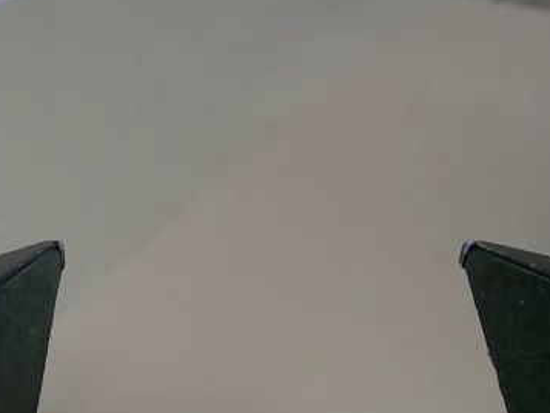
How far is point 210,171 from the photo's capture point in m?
0.389

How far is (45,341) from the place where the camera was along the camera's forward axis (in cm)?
9.0

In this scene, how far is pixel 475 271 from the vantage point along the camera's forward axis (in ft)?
0.340

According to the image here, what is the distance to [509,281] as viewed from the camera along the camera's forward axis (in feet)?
0.306

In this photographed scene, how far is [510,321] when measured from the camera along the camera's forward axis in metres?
0.093

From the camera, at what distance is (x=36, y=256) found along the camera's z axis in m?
0.087

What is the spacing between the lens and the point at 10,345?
0.242 ft

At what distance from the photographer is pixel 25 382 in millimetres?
79
